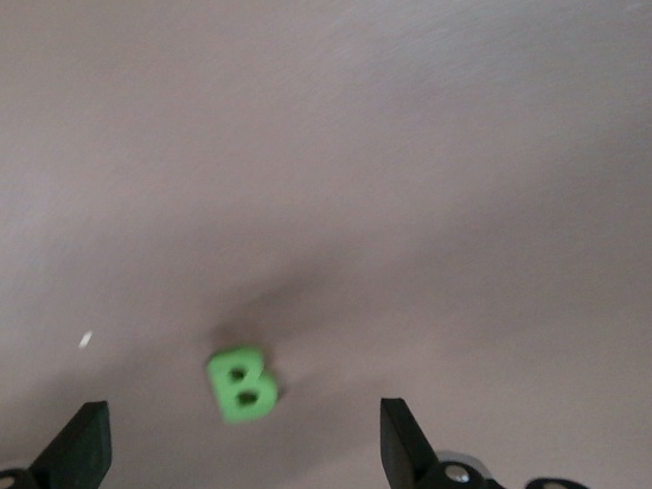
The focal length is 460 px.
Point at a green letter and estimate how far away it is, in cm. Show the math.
Position in the image: (244, 389)
Opposite edges: (232, 349), (255, 418)
Span in pixels = sqrt((255 - 232)^2 + (418 - 349)^2) = 73 px
True span ≈ 3.3 cm
Depth = focal length * true span / span in pixels = 460 * 3.3 / 73 = 20.8 cm
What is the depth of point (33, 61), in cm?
18.1
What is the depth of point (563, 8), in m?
0.172
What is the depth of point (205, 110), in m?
0.183
